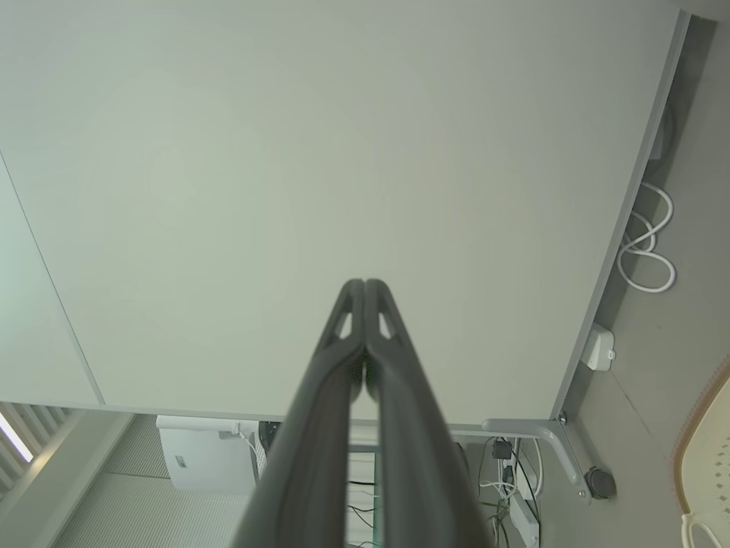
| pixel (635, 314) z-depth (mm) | 733 |
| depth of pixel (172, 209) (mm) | 695 |
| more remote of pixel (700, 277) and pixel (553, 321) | pixel (553, 321) |
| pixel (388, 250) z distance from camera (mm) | 726 |
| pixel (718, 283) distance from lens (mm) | 544 |
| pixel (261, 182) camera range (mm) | 668 |
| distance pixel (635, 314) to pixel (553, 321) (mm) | 153 |
